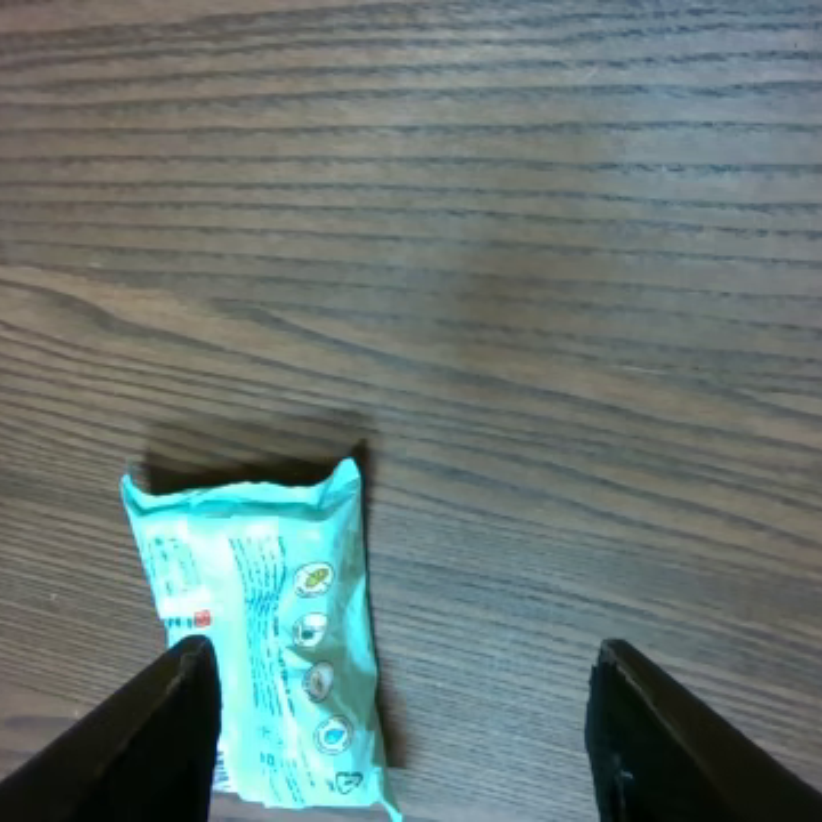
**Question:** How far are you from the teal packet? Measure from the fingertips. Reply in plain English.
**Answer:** Close to 5.2 inches.

